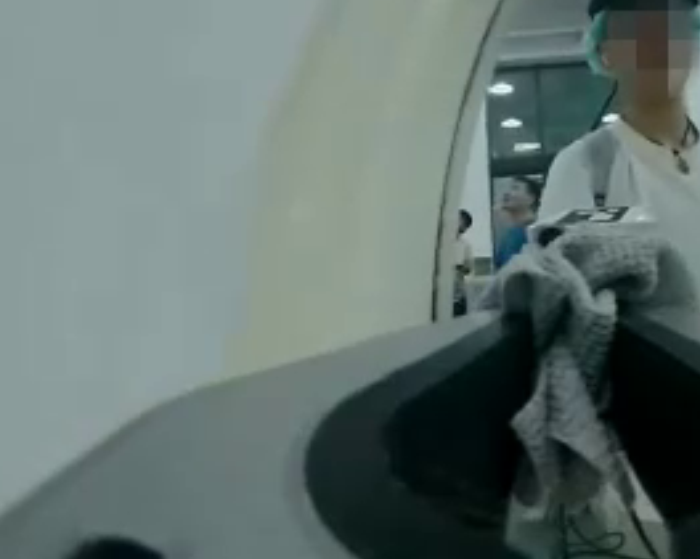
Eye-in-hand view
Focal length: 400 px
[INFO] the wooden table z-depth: Not in frame
